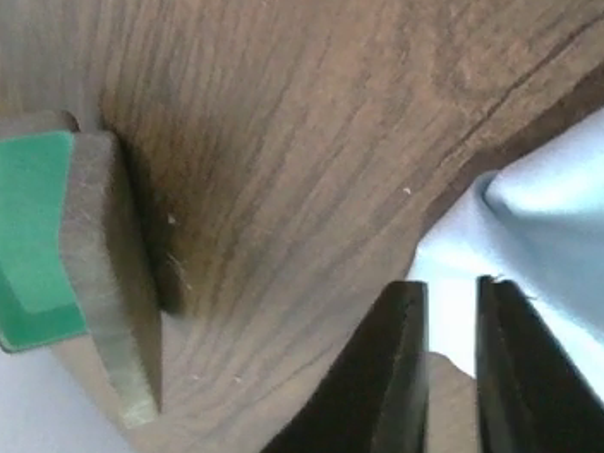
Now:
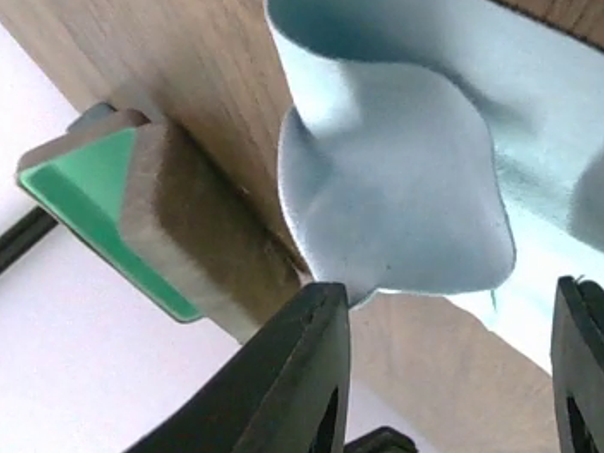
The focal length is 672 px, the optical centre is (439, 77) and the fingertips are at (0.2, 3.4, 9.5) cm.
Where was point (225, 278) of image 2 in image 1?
[133, 311]
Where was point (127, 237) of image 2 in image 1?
[63, 251]
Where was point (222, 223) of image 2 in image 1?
[132, 250]
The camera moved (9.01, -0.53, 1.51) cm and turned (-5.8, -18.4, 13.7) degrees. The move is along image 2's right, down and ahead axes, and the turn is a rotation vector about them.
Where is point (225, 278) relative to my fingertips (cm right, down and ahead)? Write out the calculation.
In image 1: (133, 311)
Lens distortion: small
With the camera's turn undone = (133, 311) rotated by (5.8, 18.4, -13.7) degrees = (419, 258)
Shift in x = 419 - 225 = 194 px
Pixels from centre = 419 - 439 = -20 px
Depth = (focal length * move right - pixels from centre * move ahead) / shift = (672 * 9.01 - (-20) * 1.51) / 194 = (6054.72 - (-30.2)) / 194 = 6084.92 / 194 = 31.4 cm
Right of the camera = (x - centre x) * depth / focal length = (225 - 439) * 31.4 / 672 = -10.0 cm
Down from the camera = (y - centre y) * depth / focal length = (278 - 77) * 31.4 / 672 = 9.4 cm
Offset = (right, down, depth) - fingertips = (-10.0, 9.4, 31.4) - (0.2, 3.4, 9.5) = (-10.2, 6.0, 21.9) cm
Would closing now pinch that exact spot? no
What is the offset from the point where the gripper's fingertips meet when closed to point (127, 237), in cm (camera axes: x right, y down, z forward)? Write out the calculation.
In image 1: (63, 251)
Lens distortion: small
With the camera's turn undone = (63, 251) rotated by (5.8, 18.4, -13.7) degrees = (350, 215)
Shift in x = 350 - 127 = 223 px
Pixels from centre = 350 - 439 = -89 px
Depth = (focal length * move right - pixels from centre * move ahead) / shift = (672 * 9.01 - (-89) * 1.51) / 223 = (6054.72 - (-134.39)) / 223 = 6189.11 / 223 = 27.8 cm
Right of the camera ≈ -13.0 cm
Down from the camera ≈ 6.7 cm
Offset = (right, down, depth) - fingertips = (-13.0, 6.7, 27.8) - (0.2, 3.4, 9.5) = (-13.2, 3.3, 18.3) cm
Would closing now pinch that exact spot? no
